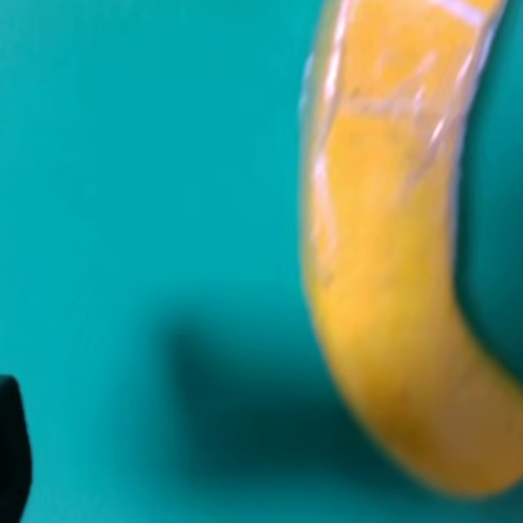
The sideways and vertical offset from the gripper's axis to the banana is 2.3 centimeters to the right and 5.9 centimeters up.
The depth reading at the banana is 14.7 centimeters.
